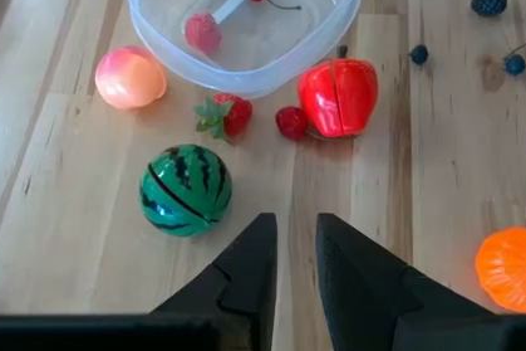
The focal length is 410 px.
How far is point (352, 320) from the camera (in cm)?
7.7
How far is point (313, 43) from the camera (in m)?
0.35
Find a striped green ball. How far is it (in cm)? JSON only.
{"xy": [186, 184], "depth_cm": 25.1}
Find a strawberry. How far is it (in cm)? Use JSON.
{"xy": [226, 113], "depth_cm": 30.4}
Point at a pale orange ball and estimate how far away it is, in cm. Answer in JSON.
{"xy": [131, 77], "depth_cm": 31.0}
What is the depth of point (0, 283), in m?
0.29
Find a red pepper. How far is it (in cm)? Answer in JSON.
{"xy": [337, 89], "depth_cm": 28.1}
